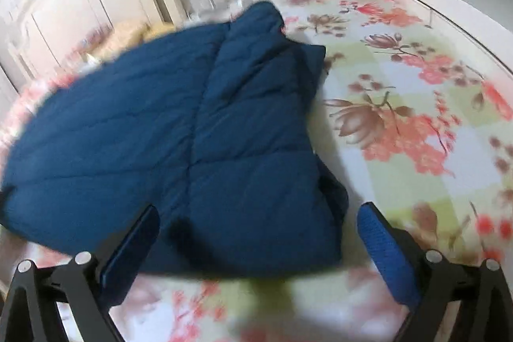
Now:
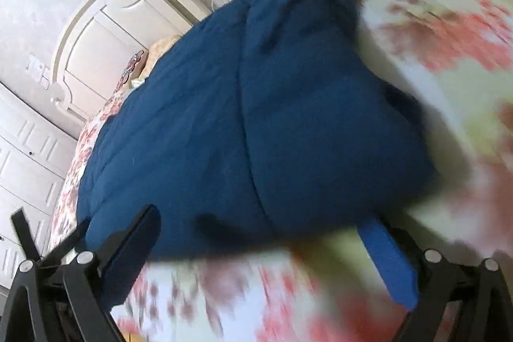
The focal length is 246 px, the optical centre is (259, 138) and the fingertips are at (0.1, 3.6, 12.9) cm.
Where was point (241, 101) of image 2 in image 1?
[192, 146]
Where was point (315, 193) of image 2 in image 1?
[236, 246]
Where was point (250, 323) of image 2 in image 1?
[157, 334]
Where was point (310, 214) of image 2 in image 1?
[228, 261]
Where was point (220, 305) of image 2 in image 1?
[130, 312]
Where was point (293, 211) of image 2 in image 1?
[214, 254]
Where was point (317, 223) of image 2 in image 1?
[232, 269]
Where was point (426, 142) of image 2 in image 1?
[340, 229]
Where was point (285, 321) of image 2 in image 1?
[190, 339]
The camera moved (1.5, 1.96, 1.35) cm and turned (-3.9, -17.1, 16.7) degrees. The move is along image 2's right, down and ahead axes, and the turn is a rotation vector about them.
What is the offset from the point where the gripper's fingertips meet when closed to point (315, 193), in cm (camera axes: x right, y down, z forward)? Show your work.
Same point in image 1: (236, 246)
Lens distortion: too large to triangulate
Depth ≈ 10.9 cm
Right of the camera ≈ 2.6 cm
Down from the camera ≈ 2.6 cm
From the fingertips = (right, down, depth) - fingertips = (2.6, 2.6, 10.9) - (0.1, 3.6, 12.9) = (2.5, -1.0, -2.0) cm
Would closing now pinch that exact spot? maybe
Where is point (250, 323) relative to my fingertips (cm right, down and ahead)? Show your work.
Same point in image 1: (157, 334)
Lens distortion: too large to triangulate
Depth ≈ 12.3 cm
Right of the camera ≈ -0.5 cm
Down from the camera ≈ 11.7 cm
From the fingertips = (right, down, depth) - fingertips = (-0.5, 11.7, 12.3) - (0.1, 3.6, 12.9) = (-0.6, 8.1, -0.6) cm
Would closing now pinch that exact spot? no
